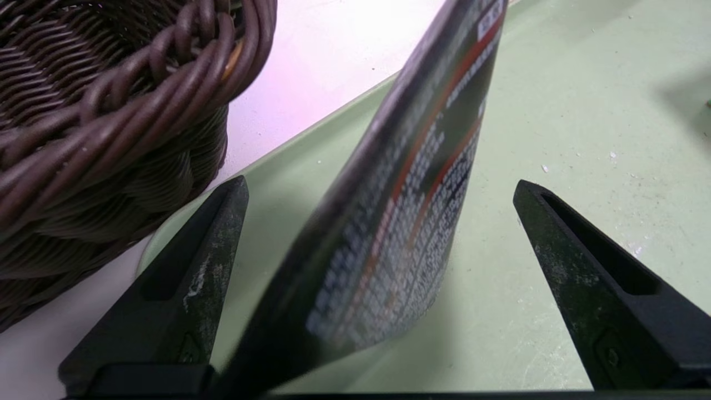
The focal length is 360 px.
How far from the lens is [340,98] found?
192mm

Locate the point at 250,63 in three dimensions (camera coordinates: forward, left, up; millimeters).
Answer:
(79, 23, 31)

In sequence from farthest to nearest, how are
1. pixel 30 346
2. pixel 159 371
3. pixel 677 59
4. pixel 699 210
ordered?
pixel 677 59 > pixel 699 210 > pixel 30 346 > pixel 159 371

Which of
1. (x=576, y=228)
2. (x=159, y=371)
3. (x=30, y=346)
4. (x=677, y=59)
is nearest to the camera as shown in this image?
(x=159, y=371)

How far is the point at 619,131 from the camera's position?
18.5 cm

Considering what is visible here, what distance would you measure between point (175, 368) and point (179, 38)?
0.065 meters

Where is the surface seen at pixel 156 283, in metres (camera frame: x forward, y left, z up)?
(0.077, 0.043, -0.018)

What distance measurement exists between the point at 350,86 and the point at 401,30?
53 millimetres

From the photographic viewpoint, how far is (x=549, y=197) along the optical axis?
4.22 inches

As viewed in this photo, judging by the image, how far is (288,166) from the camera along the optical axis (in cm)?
17.2

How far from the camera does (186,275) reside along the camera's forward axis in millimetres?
79

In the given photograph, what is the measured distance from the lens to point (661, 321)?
0.224 ft

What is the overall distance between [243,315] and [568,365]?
13.1cm

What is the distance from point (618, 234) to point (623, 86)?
0.090 meters

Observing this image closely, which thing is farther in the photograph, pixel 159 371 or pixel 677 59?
pixel 677 59

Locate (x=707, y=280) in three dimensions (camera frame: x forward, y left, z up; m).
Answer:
(0.154, -0.153, -0.034)

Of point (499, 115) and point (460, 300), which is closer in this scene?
point (460, 300)

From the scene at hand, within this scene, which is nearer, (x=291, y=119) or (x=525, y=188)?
(x=525, y=188)

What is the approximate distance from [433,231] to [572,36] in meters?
0.205

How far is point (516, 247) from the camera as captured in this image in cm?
15.9

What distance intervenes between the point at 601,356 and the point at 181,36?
0.116 metres

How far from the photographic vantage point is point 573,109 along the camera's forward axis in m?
0.190

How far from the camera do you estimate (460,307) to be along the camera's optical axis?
14.9cm
